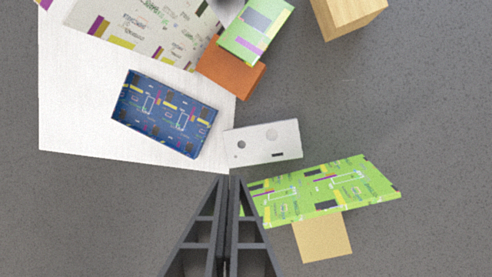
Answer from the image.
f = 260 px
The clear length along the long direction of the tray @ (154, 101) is 12.5 cm.
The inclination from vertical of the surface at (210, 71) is 90°.
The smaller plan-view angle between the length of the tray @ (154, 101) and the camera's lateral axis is 25°.
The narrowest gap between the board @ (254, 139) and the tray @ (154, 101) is 1.8 cm.
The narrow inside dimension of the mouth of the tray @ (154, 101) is 6.9 cm.
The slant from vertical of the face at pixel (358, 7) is 90°.
